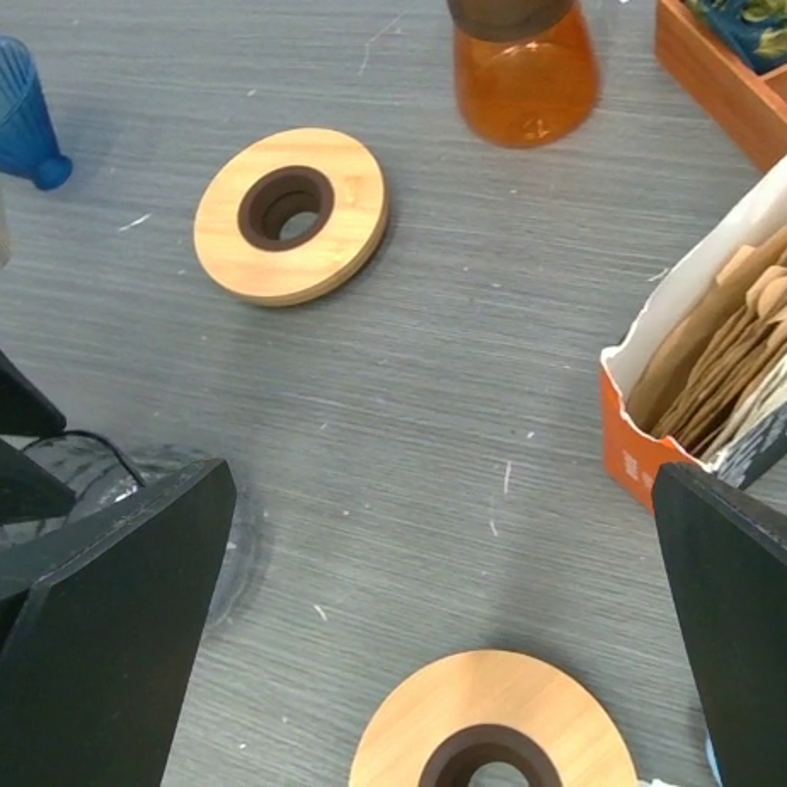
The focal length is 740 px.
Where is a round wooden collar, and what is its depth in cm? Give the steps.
Location: (309, 172)
Edge pixels: (197, 249), (384, 186)
Apparent size = sqrt((384 - 197)**2 + (249 - 186)**2) = 197 px
Real size ~ 11.8 cm
Distance = focal length * real size / apparent size = 740 * 11.8 / 197 = 44.3 cm
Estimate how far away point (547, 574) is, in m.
0.350
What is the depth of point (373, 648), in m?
0.354
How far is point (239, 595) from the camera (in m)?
0.379
